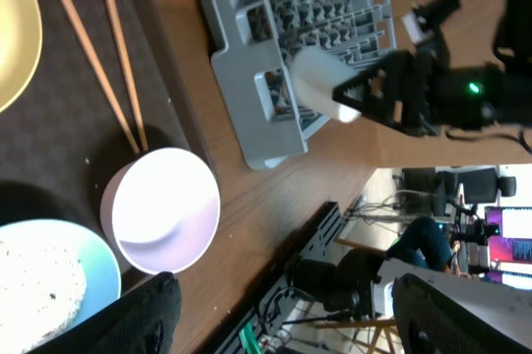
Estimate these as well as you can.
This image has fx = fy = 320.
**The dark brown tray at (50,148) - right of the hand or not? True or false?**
false

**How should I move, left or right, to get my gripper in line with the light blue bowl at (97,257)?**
Left for the light blue bowl at (97,257).

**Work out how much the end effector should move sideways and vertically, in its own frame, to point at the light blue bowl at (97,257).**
You'd move 15.3 cm to the left and 9.9 cm down.

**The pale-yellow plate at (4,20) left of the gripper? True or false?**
true

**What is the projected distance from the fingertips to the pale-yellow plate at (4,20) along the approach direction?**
18.7 cm or so.

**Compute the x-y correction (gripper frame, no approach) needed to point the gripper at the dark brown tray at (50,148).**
In the gripper's frame, pointing the fingers straight at the dark brown tray at (50,148) calls for a shift of 19.2 cm to the left and 2.0 cm down.

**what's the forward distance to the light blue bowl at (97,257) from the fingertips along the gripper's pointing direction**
Still 13.2 cm.

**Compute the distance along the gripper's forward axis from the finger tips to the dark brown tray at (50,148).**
17.2 cm ahead.

